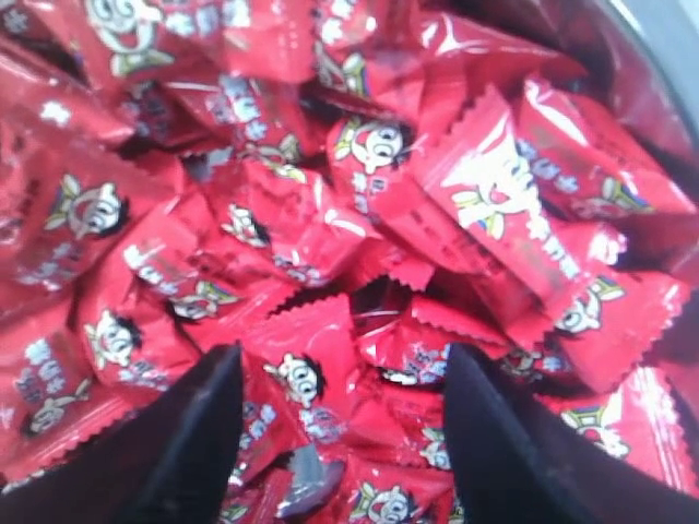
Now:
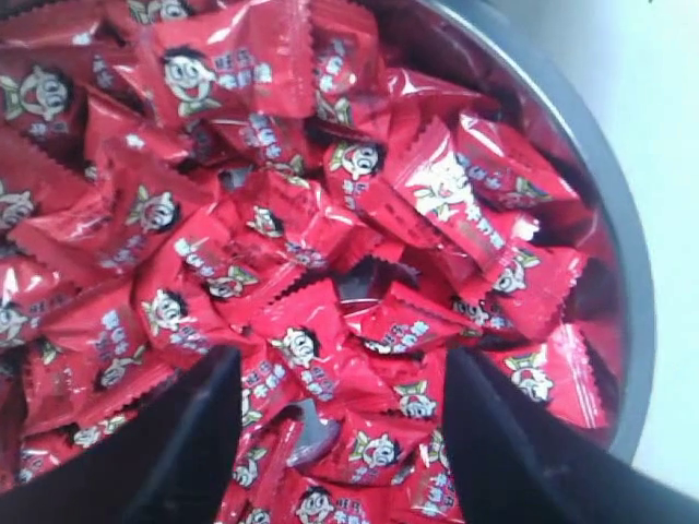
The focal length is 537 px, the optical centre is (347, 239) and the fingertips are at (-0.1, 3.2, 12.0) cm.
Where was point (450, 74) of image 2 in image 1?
[511, 23]
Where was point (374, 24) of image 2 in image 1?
out of view
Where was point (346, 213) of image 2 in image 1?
[356, 218]
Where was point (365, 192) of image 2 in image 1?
[383, 192]
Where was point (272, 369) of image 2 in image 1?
[259, 412]
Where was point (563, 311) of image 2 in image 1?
[648, 357]
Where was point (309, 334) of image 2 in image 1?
[312, 366]
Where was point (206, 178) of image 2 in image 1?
[163, 165]
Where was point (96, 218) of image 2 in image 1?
[3, 221]
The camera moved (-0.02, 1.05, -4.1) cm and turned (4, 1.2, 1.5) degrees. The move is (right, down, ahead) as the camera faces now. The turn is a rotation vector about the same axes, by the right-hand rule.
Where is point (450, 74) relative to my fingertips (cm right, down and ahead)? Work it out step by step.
In image 1: (511, 23)
Lens distortion: small
With the camera's turn undone = (511, 23) rotated by (-4, -1.2, -1.5) degrees = (490, 63)
Parallax in x = 490 - 450 = 40 px
Pixels from centre = 490 - 347 = 143 px
Depth = (focal length · move right - pixels from centre · move ahead) / parallax = (537 · (-0.02) - 143 · (-4.1)) / 40 = (-10.74 - (-586.3)) / 40 = 575.56 / 40 = 14.4 cm
Right of the camera = (x - centre x) · depth / focal length = (450 - 347) · 14.4 / 537 = 2.8 cm
Down from the camera = (y - centre y) · depth / focal length = (74 - 239) · 14.4 / 537 = -4.4 cm
From the fingertips = (right, down, depth) - fingertips = (2.8, -4.4, 14.4) - (-0.1, 3.2, 12.0) = (2.9, -7.6, 2.4) cm
If I closed now, would that point be between the fingertips? no
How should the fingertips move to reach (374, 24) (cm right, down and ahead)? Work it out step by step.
In image 1: out of view, so can't triangulate
Depth by eye ≈ 12.0 cm
Right of the camera = (x - centre x) · depth / focal length = (374 - 347) · 12.0 / 537 = 0.6 cm
Down from the camera = (y - centre y) · depth / focal length = (24 - 239) · 12.0 / 537 = -4.8 cm
From the fingertips = (right, down, depth) - fingertips = (0.6, -4.8, 12.0) - (-0.1, 3.2, 12.0) = (0.7, -8.0, 0.0) cm
If I closed now, would that point be between the fingertips? no
